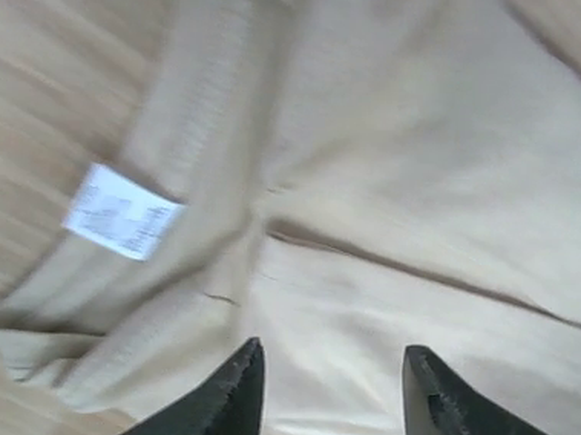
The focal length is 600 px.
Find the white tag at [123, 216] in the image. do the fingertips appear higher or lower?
lower
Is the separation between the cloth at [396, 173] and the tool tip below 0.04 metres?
nope
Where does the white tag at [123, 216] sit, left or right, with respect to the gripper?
left
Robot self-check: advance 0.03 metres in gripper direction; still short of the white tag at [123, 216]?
yep
